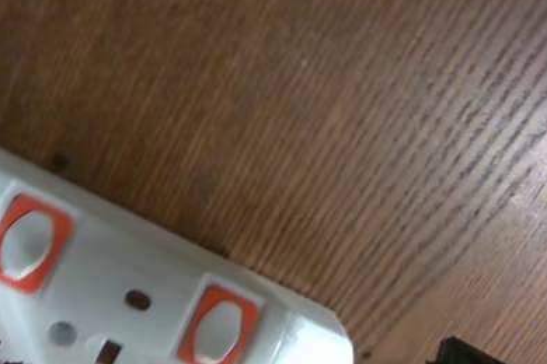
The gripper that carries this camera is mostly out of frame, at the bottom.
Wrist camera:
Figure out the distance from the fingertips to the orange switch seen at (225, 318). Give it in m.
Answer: 0.027
